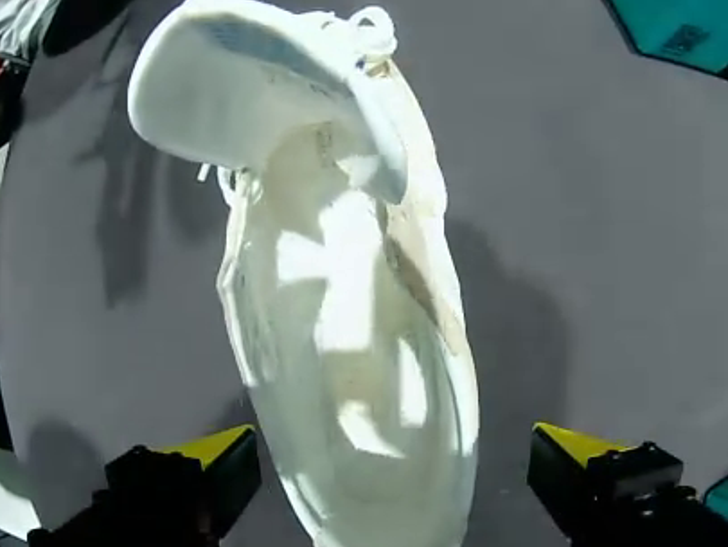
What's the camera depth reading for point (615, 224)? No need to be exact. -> 217 millimeters.
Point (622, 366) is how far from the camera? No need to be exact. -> 205 millimeters.
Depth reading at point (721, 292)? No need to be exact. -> 207 millimeters.
